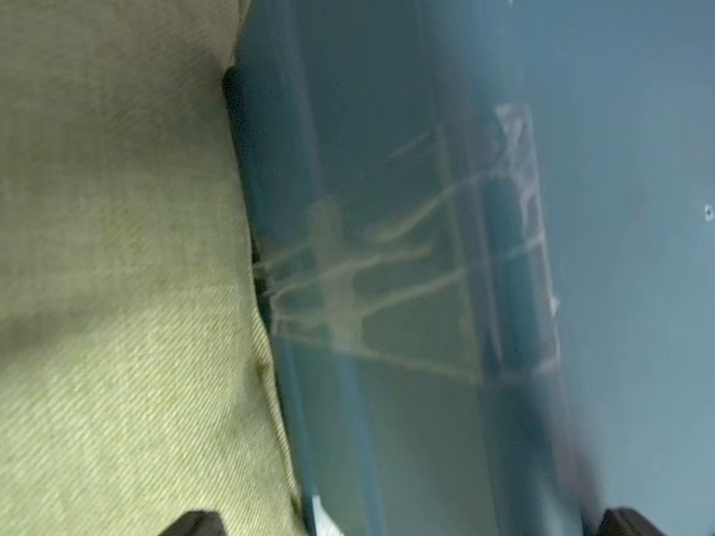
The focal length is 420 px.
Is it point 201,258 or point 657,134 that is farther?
point 201,258

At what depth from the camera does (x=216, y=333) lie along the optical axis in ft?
0.587

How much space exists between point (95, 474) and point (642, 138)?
0.184 metres

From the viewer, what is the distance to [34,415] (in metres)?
0.132

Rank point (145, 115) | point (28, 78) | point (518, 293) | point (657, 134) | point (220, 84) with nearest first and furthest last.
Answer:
point (518, 293) < point (657, 134) < point (28, 78) < point (145, 115) < point (220, 84)

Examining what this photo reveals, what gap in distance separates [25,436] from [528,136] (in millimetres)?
150

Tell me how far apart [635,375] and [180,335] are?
149mm

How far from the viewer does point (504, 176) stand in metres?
0.071

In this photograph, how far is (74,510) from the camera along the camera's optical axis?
5.52 inches

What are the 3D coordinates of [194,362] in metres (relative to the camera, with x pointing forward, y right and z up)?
(0.169, -0.060, -0.034)

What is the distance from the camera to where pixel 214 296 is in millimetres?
179

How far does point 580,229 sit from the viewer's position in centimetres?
8.7

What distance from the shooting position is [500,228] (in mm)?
72

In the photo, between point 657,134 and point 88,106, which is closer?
point 657,134

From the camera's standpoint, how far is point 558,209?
84mm

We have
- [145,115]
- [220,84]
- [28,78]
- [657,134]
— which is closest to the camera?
[657,134]

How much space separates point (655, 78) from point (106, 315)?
6.66 inches

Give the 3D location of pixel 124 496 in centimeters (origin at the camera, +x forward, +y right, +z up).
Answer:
(15.0, -7.6, -7.2)

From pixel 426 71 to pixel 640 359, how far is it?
0.275ft

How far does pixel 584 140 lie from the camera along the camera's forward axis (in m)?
0.088

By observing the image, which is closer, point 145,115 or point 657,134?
point 657,134

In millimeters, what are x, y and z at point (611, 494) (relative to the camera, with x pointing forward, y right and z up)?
(92, 62, -52)

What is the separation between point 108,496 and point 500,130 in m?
0.158
